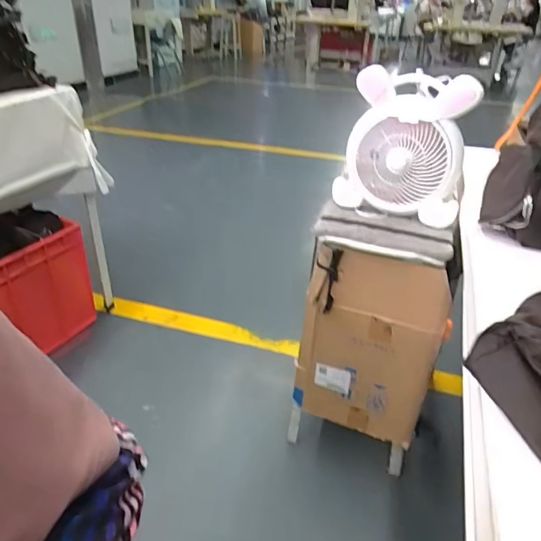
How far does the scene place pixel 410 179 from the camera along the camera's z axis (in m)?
0.930

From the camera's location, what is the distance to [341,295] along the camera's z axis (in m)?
0.951

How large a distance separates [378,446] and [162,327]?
32.58 inches

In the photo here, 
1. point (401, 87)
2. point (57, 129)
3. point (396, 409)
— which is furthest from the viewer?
point (57, 129)

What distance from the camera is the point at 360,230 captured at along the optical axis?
35.48 inches

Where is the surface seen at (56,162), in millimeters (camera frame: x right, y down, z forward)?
(-633, -320, 1359)

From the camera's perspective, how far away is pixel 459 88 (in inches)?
33.19

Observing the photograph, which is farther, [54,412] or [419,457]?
[419,457]

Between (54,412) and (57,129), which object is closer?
(54,412)

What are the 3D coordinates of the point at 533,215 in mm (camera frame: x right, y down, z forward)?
(389, -81, 679)

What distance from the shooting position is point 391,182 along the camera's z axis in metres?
0.941

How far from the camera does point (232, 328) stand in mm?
1620

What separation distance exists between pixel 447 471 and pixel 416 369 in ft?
0.952

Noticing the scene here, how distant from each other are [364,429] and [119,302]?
101.2 centimetres

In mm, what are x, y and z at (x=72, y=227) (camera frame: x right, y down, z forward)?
(-630, -137, 1461)

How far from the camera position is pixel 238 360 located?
154.5cm

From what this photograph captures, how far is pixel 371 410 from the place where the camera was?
1028mm

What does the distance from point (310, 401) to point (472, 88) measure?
2.436 ft

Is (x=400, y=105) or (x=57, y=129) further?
(x=57, y=129)

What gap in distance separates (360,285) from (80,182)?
0.937m

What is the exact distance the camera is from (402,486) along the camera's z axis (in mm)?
1115

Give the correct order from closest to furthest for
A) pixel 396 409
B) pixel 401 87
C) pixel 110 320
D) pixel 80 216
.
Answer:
1. pixel 401 87
2. pixel 396 409
3. pixel 80 216
4. pixel 110 320

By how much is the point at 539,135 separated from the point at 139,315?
1.350 metres
